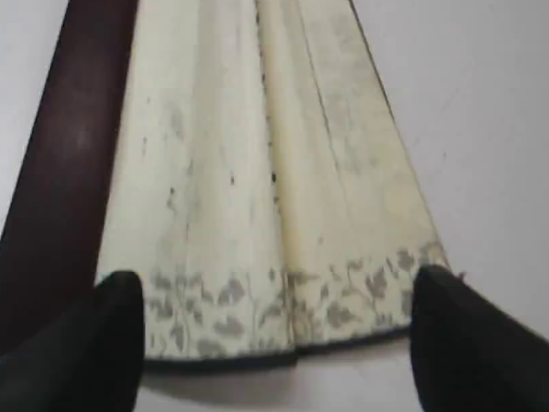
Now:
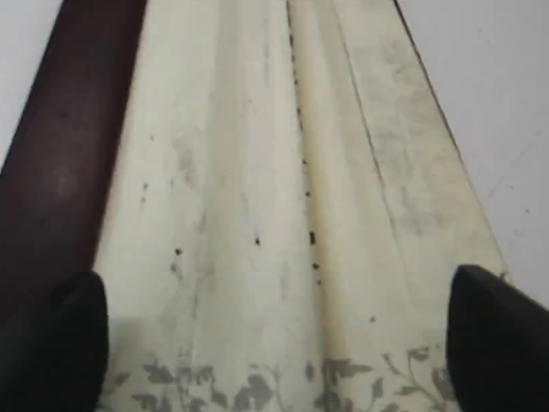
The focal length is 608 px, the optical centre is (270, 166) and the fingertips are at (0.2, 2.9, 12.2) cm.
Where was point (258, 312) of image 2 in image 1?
[233, 233]
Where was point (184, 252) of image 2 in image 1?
[177, 191]
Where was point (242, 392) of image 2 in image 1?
[223, 291]
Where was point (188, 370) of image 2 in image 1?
[184, 278]
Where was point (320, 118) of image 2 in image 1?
[281, 80]
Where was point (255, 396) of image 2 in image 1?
[233, 293]
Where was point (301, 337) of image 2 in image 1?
[265, 250]
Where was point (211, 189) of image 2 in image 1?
[196, 141]
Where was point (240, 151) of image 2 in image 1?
[218, 108]
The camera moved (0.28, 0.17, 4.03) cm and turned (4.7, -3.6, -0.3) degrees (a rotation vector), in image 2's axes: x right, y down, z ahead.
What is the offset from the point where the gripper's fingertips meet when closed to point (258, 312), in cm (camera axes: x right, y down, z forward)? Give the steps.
In image 1: (233, 233)
Lens distortion: small
Without the rotation = (233, 233) rotated by (-4.7, 3.6, 0.3) degrees = (271, 284)
Parallax in y = 284 - 312 = -28 px
Pixels from centre = 284 - 166 = 118 px
Depth = (focal length * move down - pixels from centre * move ahead) / parallax = (608 * 0.17 - 118 * 4.03) / (-28) = (103.36 - 475.54) / (-28) = -372.18 / (-28) = 13.3 cm
Right of the camera = (x - centre x) * depth / focal length = (258 - 270) * 13.3 / 608 = -0.3 cm
Down from the camera = (y - centre y) * depth / focal length = (312 - 166) * 13.3 / 608 = 3.2 cm
Offset = (right, down, depth) - fingertips = (-0.3, 3.2, 13.3) - (0.2, 2.9, 12.2) = (-0.5, 0.3, 1.1) cm
Is that point where the fingertips would close? maybe
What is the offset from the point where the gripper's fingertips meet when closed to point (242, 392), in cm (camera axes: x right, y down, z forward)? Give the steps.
In image 1: (223, 291)
Lens distortion: small
Without the rotation = (223, 291) rotated by (-4.7, 3.6, 0.3) degrees = (260, 343)
Parallax in y = 343 - 392 = -49 px
Pixels from centre = 343 - 166 = 177 px
Depth = (focal length * move down - pixels from centre * move ahead) / parallax = (608 * 0.17 - 177 * 4.03) / (-49) = (103.36 - 713.31) / (-49) = -609.95 / (-49) = 12.4 cm
Right of the camera = (x - centre x) * depth / focal length = (242 - 270) * 12.4 / 608 = -0.6 cm
Down from the camera = (y - centre y) * depth / focal length = (392 - 166) * 12.4 / 608 = 4.6 cm
Offset = (right, down, depth) - fingertips = (-0.6, 4.6, 12.4) - (0.2, 2.9, 12.2) = (-0.8, 1.7, 0.2) cm
Is that point where the fingertips would close? maybe
